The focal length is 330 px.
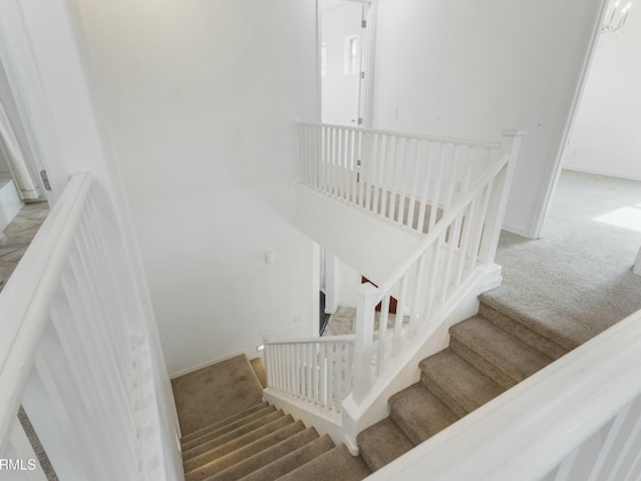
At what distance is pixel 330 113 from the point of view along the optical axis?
20.0 feet

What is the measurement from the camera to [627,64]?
5.10 meters

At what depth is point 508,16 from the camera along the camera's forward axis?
113 inches

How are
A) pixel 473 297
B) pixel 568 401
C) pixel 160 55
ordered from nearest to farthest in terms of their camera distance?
1. pixel 568 401
2. pixel 473 297
3. pixel 160 55

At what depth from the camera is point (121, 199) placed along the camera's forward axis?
2.08m

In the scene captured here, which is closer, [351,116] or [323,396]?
[323,396]

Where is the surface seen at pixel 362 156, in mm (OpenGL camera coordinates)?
(378, 763, -3000)

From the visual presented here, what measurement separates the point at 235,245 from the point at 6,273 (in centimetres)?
219

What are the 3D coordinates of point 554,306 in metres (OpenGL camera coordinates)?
(1.49, -0.42, -2.11)

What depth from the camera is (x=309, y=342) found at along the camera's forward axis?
2.74m

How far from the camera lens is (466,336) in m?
2.15

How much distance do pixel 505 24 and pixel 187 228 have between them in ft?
12.3

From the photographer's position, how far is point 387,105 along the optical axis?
4.36 m

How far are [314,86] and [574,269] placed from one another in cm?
332

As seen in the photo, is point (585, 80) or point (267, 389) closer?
point (585, 80)

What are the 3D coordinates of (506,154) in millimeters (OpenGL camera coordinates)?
(1108, 515, -1971)

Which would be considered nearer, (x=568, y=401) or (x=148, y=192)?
(x=568, y=401)

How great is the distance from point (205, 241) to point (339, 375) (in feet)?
8.01

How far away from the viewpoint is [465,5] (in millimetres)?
3187

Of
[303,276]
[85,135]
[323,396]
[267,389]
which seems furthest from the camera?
[303,276]

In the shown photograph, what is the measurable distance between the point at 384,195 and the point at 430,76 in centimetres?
181

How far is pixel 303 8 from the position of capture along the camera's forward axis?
3.77 m

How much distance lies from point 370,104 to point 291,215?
189 cm
